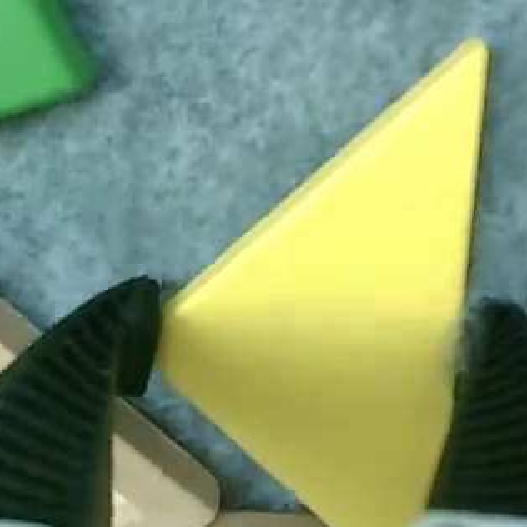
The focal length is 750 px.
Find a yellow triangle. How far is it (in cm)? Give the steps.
Location: (314, 341)
Edges: (203, 274), (461, 303)
Span in pixels = √((461 - 203)² + (303 - 274)²) = 260 px
Physical span ≈ 3.8 cm
Depth = focal length × physical span / span in pixels = 750 × 3.8 / 260 = 11.0 cm
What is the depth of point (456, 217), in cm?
10.5
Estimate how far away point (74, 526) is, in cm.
7.8
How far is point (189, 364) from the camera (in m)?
0.115
